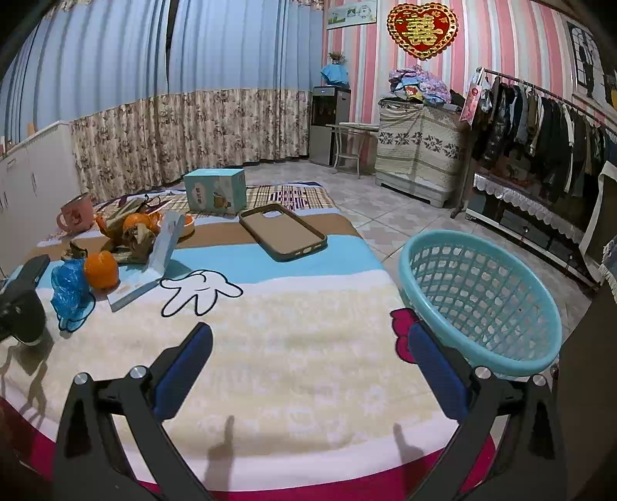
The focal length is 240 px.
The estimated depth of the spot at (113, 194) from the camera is 169.4 cm.
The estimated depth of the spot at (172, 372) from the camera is 6.6 cm.
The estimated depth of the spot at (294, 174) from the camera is 240.6 cm.
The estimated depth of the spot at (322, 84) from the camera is 249.4 cm.
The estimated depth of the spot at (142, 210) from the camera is 31.3 cm.
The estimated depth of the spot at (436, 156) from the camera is 167.5 cm.
